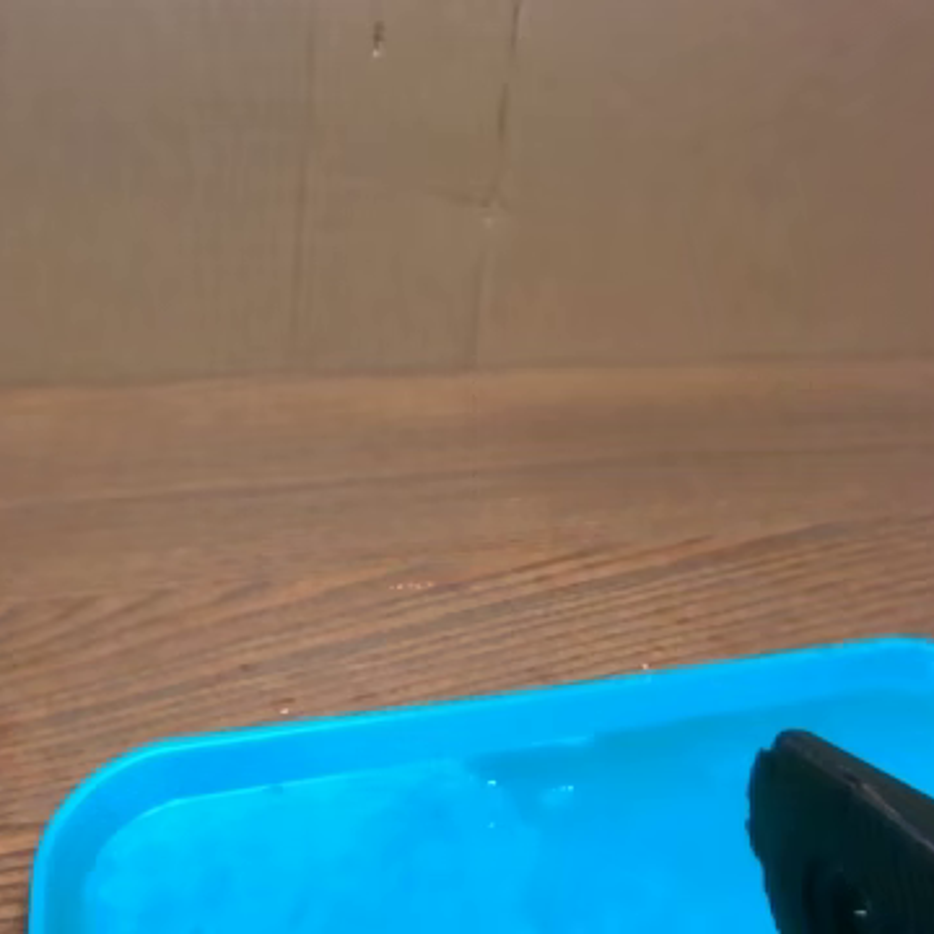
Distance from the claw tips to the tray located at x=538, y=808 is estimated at 23.5 cm.
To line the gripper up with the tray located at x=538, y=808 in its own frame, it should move 6.9 cm to the right and 17.0 cm down.
